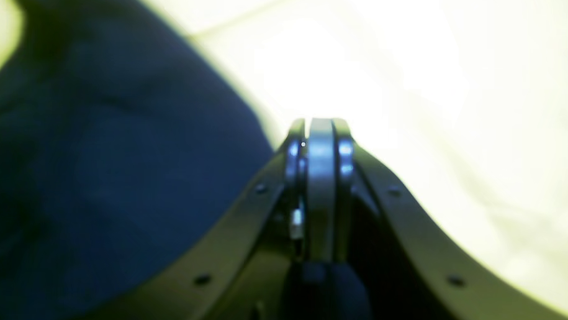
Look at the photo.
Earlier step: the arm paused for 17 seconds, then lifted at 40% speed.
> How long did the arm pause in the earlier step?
17 seconds
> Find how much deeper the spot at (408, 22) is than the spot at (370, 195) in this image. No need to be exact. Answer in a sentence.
That's about 15 cm.
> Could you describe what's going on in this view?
A dark gripper points up from the bottom of the view, in front of a bright, pale surface. A dark blue, soft-looking item, probably fabric, fills much of the left side. The picture is quite blurry and the pale area is overexposed.
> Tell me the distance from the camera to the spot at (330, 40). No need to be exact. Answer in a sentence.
It's roughly 22 cm from the lens.
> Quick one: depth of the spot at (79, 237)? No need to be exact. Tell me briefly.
19 cm.
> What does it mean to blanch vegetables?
Boil them briefly, then chill in ice water
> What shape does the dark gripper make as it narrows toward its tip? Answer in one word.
Triangle
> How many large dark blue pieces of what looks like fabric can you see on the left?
There is one large dark blue piece on the left.
